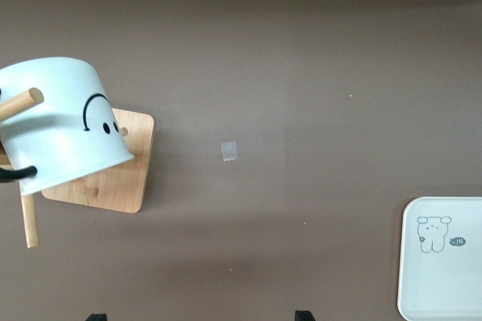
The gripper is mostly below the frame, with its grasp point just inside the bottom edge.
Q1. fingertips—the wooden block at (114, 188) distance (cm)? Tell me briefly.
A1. Something like 38.8 cm.

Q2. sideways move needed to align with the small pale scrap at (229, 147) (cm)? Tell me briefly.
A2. 1.9 cm to the right, approximately.

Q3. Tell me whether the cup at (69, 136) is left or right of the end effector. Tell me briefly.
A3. Hmm, left.

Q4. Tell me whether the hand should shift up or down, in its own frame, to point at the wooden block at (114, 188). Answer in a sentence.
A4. The gripper should go up.

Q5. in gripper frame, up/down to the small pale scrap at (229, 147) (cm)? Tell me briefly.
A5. Around 11.6 cm up, I think.

